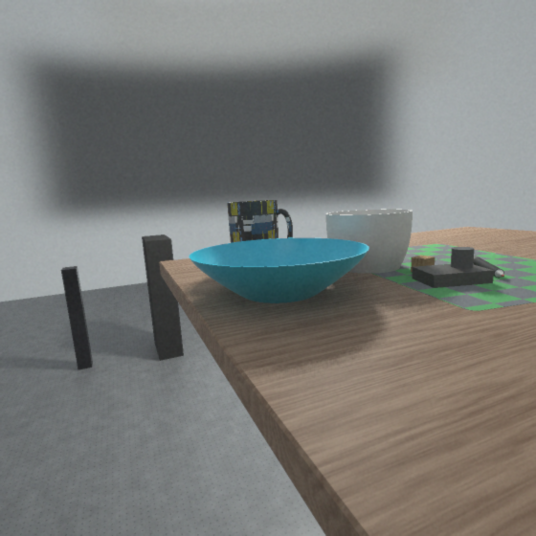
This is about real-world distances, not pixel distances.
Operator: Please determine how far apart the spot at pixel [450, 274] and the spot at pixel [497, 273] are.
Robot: 8.2 cm
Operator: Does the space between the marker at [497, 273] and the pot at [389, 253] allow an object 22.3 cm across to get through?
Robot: no
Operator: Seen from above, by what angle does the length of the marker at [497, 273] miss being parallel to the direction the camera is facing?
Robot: 13 deg
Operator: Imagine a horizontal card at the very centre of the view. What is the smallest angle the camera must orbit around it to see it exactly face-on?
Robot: 78 deg
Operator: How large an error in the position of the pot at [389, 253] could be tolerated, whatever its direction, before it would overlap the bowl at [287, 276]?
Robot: 2.0 cm
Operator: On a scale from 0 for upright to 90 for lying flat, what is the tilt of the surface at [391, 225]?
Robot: 2 deg
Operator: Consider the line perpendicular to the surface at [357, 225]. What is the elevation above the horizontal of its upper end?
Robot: 1 deg
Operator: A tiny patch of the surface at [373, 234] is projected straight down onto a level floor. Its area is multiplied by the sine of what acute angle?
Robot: 4 deg
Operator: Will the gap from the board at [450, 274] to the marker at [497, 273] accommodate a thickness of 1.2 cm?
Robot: yes
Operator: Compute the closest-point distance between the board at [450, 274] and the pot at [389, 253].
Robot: 4.2 cm
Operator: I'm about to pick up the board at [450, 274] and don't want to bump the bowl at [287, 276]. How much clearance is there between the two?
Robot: 8.7 cm
